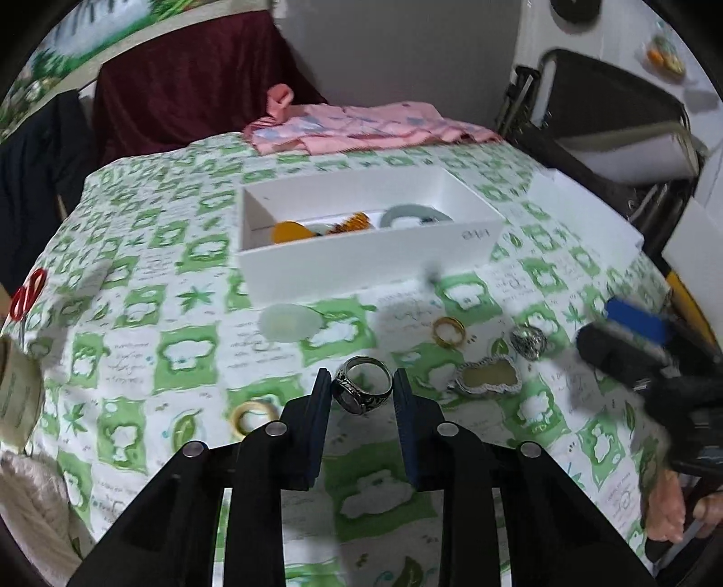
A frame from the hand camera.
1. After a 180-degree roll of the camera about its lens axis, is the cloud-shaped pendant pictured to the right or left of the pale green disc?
left
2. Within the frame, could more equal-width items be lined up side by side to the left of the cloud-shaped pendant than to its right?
yes
